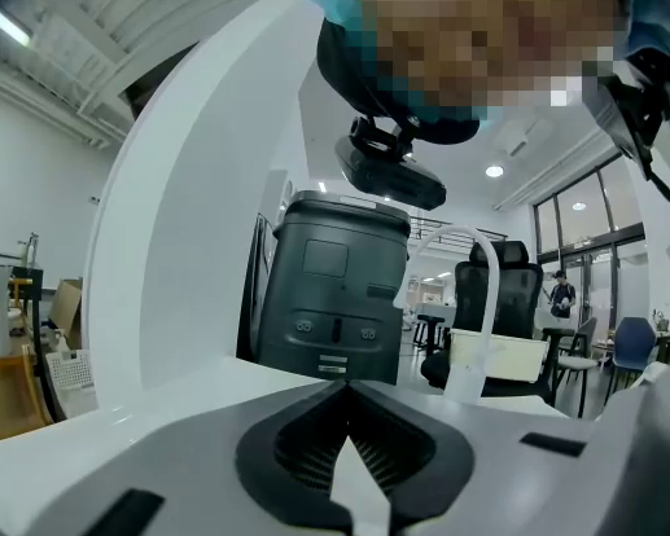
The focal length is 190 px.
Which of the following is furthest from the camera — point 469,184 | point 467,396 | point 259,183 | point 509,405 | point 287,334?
point 469,184

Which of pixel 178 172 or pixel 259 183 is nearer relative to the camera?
pixel 178 172

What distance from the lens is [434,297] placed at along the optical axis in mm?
4817

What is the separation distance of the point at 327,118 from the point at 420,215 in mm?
3711

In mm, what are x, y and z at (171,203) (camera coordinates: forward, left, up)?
(220, 219, 90)

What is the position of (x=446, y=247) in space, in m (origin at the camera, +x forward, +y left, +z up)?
(5.066, -3.129, 0.614)

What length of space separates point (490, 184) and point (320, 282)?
21.617 feet

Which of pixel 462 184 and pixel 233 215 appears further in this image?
pixel 462 184

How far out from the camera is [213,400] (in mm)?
225

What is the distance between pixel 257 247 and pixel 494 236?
670.5 centimetres

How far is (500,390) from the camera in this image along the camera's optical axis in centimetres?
43.4

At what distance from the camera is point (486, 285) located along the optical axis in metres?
0.93

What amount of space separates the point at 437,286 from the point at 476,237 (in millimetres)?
5265

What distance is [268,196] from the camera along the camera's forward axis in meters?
1.86

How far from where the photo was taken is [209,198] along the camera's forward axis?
288 mm

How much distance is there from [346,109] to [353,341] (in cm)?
529.6

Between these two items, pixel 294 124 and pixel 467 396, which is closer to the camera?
pixel 467 396

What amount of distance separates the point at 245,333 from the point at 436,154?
229.68 inches

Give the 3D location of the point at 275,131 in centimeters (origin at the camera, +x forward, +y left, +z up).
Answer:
(44.1, 15.1, 34.7)

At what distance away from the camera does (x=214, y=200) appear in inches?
11.82

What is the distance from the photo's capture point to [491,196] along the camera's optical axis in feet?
16.33

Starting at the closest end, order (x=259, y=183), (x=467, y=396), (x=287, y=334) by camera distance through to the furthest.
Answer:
(x=467, y=396)
(x=259, y=183)
(x=287, y=334)

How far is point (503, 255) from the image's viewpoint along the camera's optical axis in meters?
0.91
